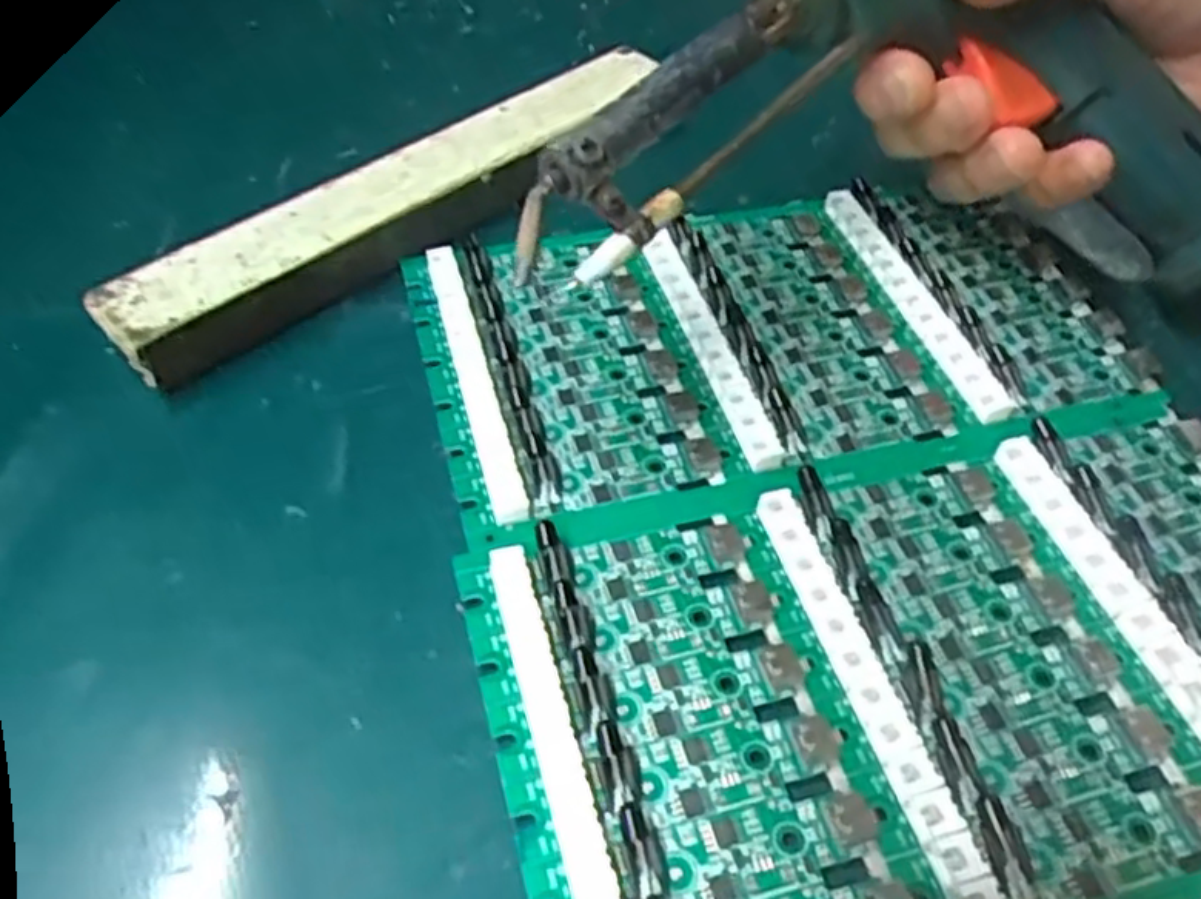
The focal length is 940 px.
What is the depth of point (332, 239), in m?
0.273
